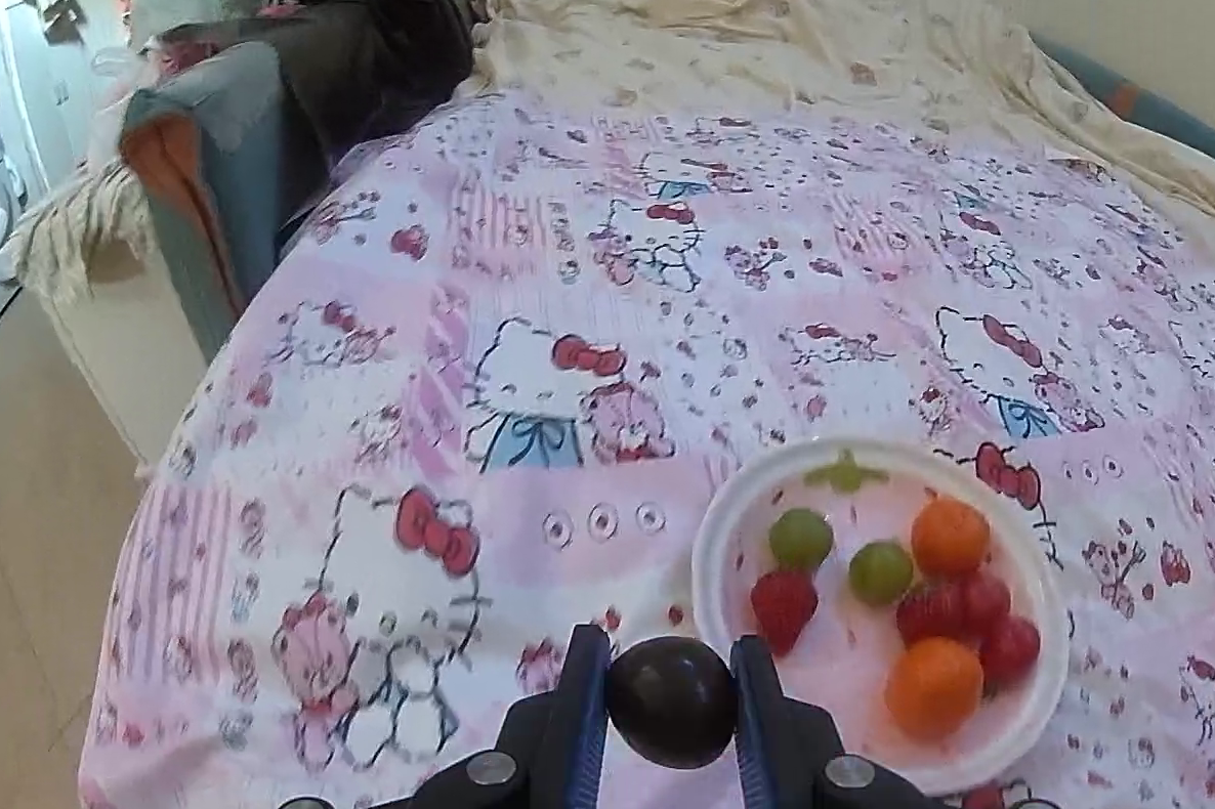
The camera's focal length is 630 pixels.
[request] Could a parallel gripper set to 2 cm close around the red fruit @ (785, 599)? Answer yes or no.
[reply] No.
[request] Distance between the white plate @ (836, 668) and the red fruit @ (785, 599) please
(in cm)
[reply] 4.3 cm.
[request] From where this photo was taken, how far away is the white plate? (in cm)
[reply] 27.9 cm.
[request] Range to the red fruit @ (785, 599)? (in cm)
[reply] 27.7 cm.
